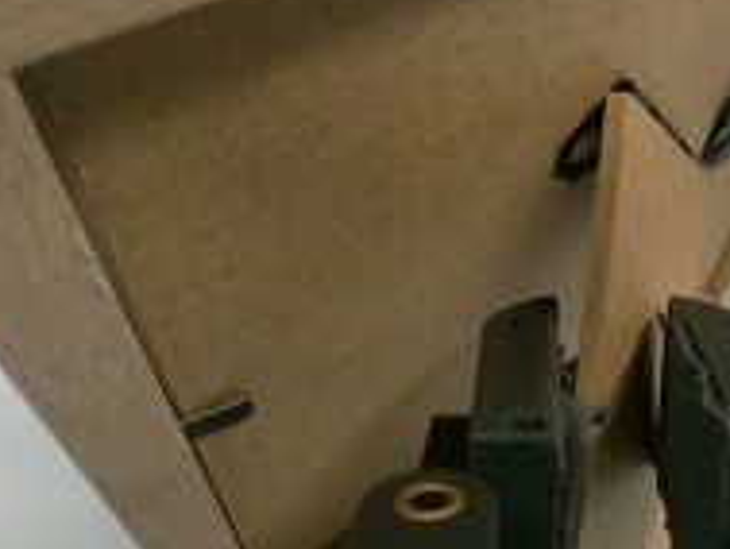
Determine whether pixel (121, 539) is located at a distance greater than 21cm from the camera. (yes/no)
no
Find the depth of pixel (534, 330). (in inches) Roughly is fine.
4
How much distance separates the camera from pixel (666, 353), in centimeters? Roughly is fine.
9
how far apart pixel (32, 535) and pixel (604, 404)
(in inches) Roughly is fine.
4
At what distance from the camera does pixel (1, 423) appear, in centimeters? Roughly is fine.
16
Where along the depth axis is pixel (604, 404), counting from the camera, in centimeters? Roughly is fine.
9
